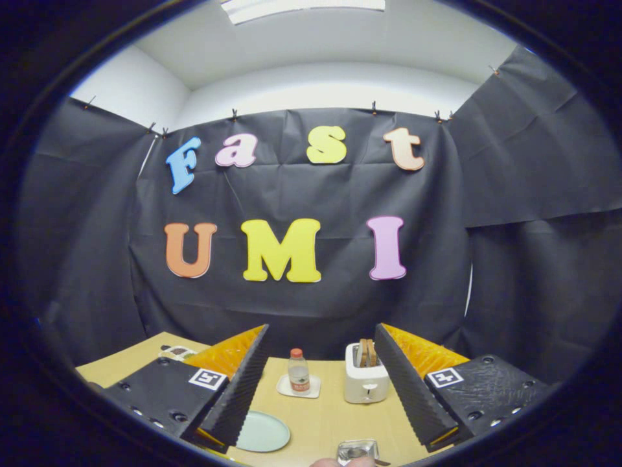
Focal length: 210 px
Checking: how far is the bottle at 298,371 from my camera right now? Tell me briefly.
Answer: The z-distance from the camera to the bottle at 298,371 is 0.431 metres.
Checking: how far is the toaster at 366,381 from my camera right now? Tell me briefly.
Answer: The z-distance from the camera to the toaster at 366,381 is 0.365 metres.
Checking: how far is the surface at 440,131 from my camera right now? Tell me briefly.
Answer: The z-distance from the camera to the surface at 440,131 is 0.802 metres.
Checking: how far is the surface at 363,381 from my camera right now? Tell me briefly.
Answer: The z-distance from the camera to the surface at 363,381 is 0.367 metres.
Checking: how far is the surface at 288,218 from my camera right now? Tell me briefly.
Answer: The z-distance from the camera to the surface at 288,218 is 0.862 metres.
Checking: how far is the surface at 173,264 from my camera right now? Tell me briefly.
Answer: The z-distance from the camera to the surface at 173,264 is 0.865 metres.
